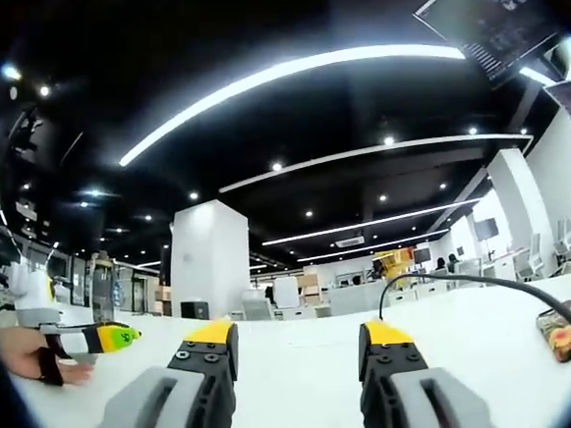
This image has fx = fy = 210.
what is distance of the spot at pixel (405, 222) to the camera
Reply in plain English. 5.27 m or so.
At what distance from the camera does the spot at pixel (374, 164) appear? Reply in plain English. Maybe 3.30 m.
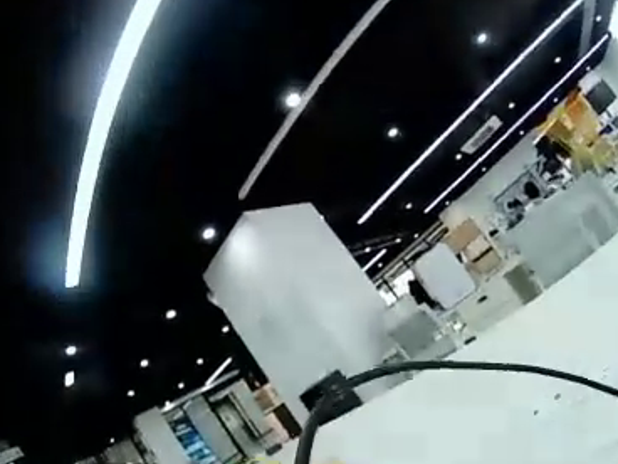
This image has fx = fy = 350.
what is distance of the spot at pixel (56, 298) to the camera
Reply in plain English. 2.81 m or so.
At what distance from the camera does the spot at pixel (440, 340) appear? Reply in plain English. Maybe 2.33 m.
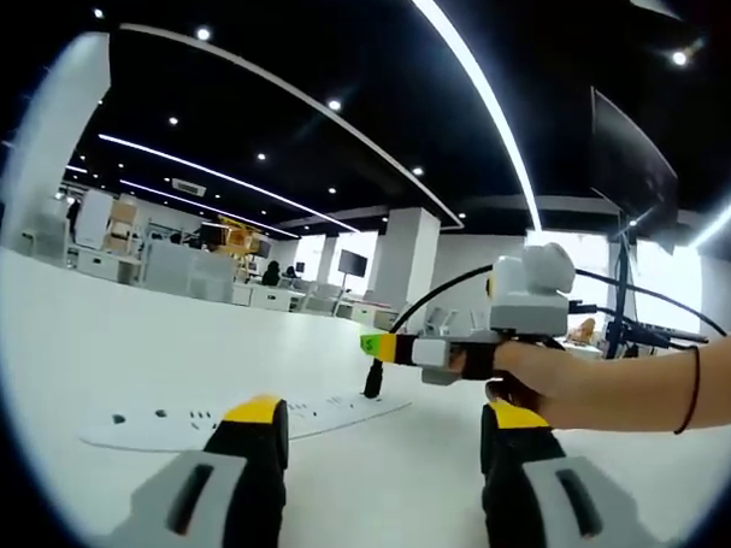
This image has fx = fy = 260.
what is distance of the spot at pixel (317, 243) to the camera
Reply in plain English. 6.42 m or so.
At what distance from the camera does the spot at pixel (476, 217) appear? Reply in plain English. Maybe 4.41 m.
